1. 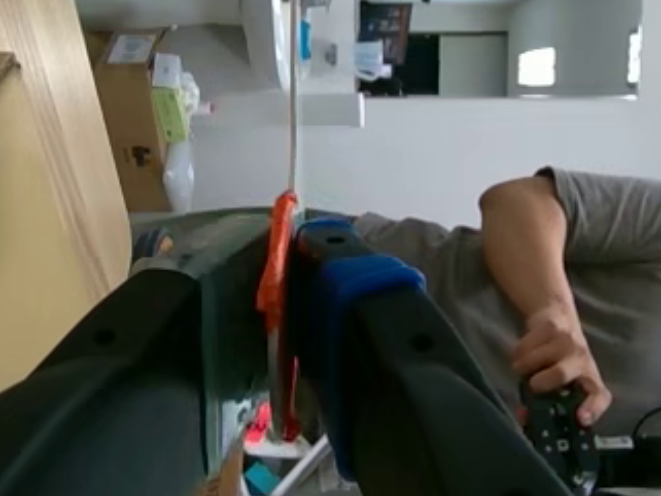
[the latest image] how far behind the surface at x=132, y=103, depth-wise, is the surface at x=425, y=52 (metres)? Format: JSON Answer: {"answer_m": 0.50}
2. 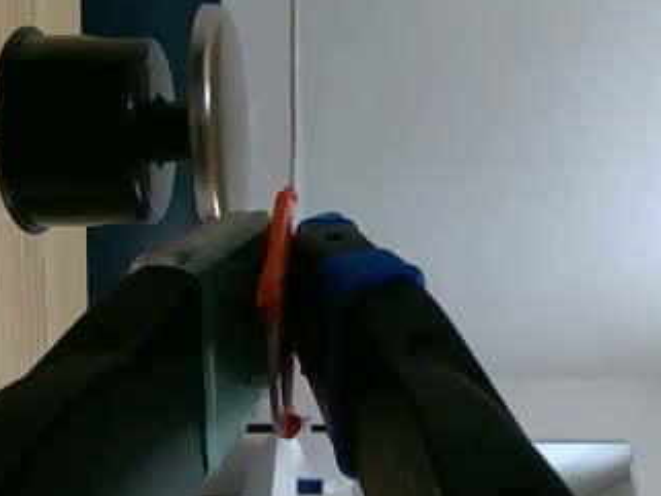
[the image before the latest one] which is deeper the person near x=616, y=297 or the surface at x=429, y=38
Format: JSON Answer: {"answer": "surface at x=429, y=38"}
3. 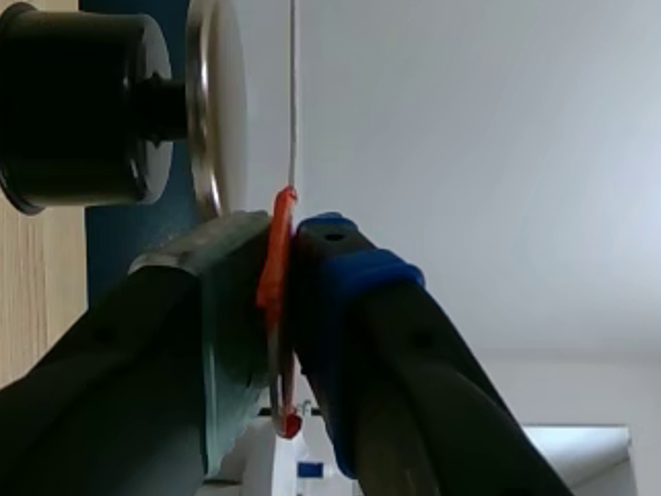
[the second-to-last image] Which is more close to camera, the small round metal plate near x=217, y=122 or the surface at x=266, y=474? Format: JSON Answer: {"answer": "small round metal plate near x=217, y=122"}
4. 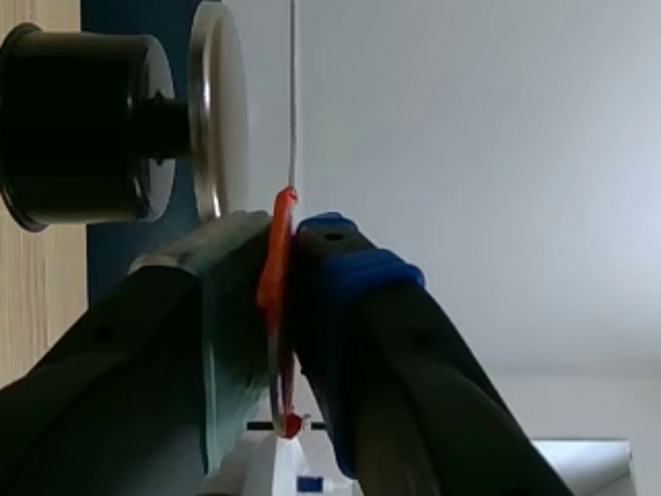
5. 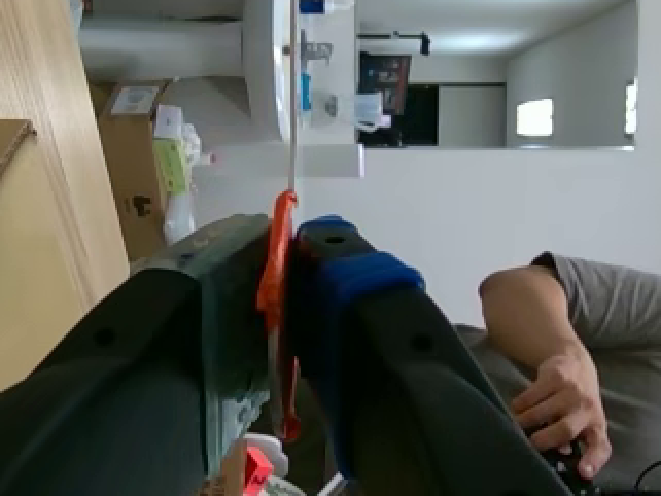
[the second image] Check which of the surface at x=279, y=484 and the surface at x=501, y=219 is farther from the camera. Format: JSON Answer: {"answer": "surface at x=279, y=484"}
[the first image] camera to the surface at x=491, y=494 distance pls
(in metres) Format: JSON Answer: {"answer_m": 0.07}
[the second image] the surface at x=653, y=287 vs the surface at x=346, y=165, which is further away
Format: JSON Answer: {"answer": "surface at x=653, y=287"}
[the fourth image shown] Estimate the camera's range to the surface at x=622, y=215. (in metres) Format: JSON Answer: {"answer_m": 1.71}
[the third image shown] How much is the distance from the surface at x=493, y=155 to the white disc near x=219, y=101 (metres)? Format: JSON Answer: {"answer_m": 1.47}
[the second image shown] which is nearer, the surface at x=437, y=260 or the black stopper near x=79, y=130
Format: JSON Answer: {"answer": "black stopper near x=79, y=130"}
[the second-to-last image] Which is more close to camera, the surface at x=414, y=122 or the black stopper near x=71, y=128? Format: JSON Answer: {"answer": "black stopper near x=71, y=128"}
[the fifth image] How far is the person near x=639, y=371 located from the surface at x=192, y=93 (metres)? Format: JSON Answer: {"answer_m": 1.71}
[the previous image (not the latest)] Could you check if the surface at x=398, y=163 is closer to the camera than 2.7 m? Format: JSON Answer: {"answer": true}
